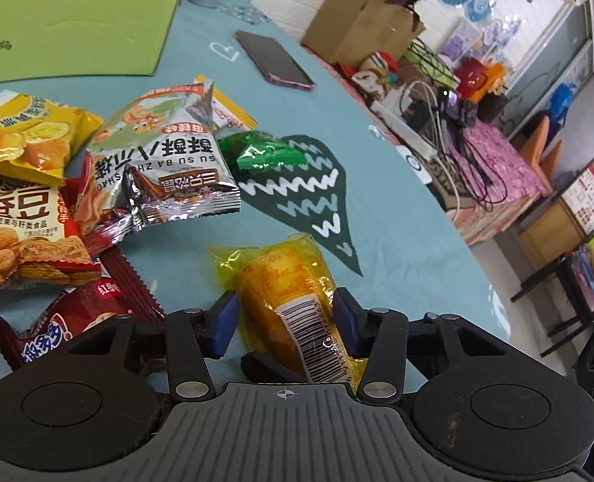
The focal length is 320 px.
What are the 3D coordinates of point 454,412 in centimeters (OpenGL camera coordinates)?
(3.2, -3.5, -5.2)

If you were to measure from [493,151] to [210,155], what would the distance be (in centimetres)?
150.1

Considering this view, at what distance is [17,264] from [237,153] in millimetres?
168

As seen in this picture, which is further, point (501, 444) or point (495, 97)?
point (495, 97)

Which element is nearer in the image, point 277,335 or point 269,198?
point 277,335

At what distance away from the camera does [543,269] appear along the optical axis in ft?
5.89

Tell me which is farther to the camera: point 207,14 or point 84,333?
point 207,14

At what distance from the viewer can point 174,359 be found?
0.07 meters

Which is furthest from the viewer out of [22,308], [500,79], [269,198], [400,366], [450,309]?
[500,79]

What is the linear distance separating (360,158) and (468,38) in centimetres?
128.6

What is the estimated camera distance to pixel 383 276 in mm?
253

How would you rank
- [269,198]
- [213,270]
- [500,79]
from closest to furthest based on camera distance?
1. [213,270]
2. [269,198]
3. [500,79]

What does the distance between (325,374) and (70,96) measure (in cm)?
28.1

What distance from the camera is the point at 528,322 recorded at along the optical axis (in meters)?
1.81

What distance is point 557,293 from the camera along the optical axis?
74.84 inches

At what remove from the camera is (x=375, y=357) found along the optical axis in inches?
2.98

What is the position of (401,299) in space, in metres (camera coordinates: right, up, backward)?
(0.084, -0.048, -0.246)

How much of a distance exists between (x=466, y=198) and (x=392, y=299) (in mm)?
571

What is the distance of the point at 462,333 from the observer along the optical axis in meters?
0.09

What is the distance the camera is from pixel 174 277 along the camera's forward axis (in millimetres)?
170

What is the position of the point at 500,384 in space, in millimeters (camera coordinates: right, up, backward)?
(47, -34, -57)

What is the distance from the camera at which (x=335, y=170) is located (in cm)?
30.3

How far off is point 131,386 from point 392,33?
3.132 ft
